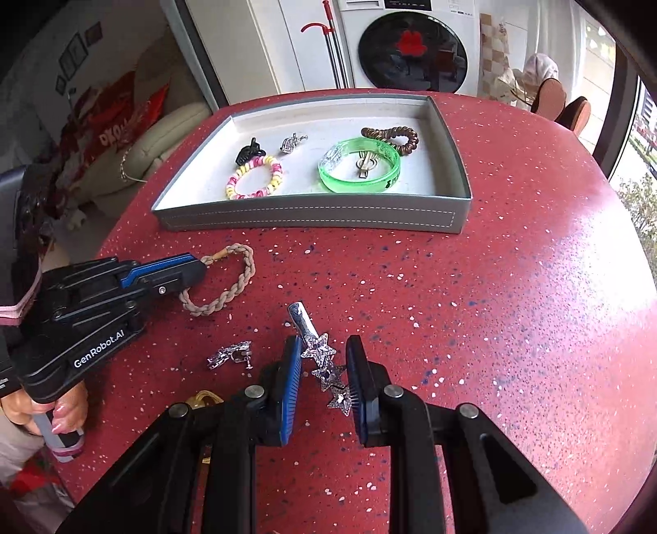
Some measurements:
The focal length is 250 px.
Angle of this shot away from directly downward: 34°
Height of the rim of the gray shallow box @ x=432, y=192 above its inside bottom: 32 mm
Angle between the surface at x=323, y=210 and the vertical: 3°
